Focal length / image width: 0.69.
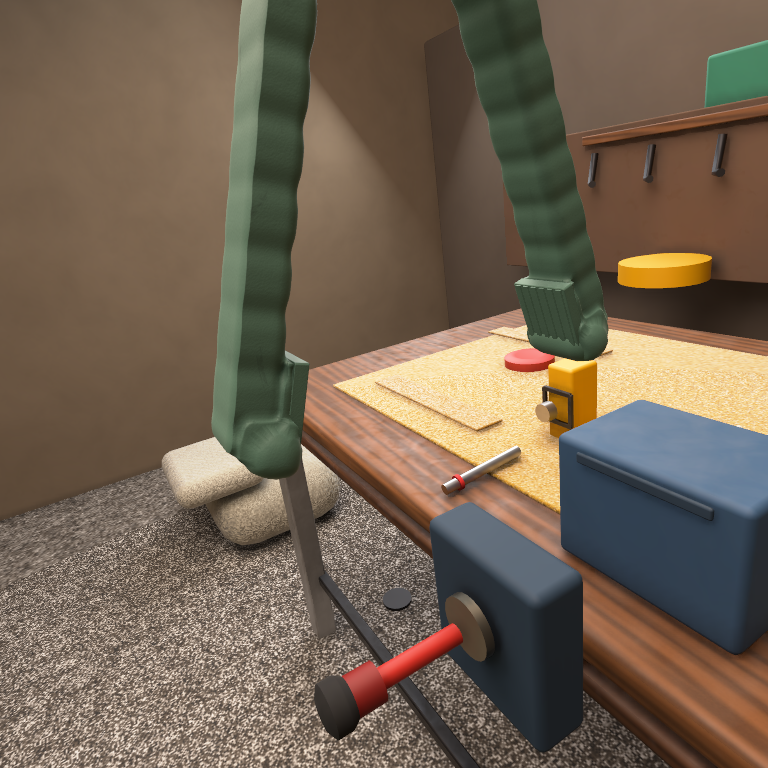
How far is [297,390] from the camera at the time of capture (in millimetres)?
187

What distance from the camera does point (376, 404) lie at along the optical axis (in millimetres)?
1103

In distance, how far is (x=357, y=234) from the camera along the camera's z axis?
3.031m

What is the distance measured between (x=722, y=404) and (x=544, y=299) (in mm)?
818

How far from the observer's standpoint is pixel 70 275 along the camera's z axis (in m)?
2.383

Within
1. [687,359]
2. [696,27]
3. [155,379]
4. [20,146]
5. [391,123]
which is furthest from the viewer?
[391,123]

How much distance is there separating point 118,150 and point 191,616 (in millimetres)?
1966

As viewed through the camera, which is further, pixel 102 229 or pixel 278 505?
pixel 102 229

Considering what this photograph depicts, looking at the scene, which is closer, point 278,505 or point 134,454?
point 278,505

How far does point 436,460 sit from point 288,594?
3.708 ft

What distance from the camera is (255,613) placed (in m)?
1.696

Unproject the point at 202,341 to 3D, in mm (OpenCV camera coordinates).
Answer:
(-926, -217, 2739)

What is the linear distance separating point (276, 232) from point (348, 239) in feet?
9.658

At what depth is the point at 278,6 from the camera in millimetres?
157

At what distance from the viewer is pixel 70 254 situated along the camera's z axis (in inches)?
93.10

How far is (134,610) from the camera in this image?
178.2 centimetres

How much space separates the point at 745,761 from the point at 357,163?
2.968m

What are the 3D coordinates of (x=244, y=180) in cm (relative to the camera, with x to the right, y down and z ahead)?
(-4.4, -6.4, 17.0)

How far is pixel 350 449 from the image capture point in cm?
94.3

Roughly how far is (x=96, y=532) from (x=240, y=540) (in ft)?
2.507

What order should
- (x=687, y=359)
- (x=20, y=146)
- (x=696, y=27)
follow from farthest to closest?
(x=20, y=146), (x=696, y=27), (x=687, y=359)

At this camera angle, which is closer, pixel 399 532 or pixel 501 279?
pixel 399 532

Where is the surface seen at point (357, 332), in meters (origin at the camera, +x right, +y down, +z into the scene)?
(-0.157, -0.305, 3.178)
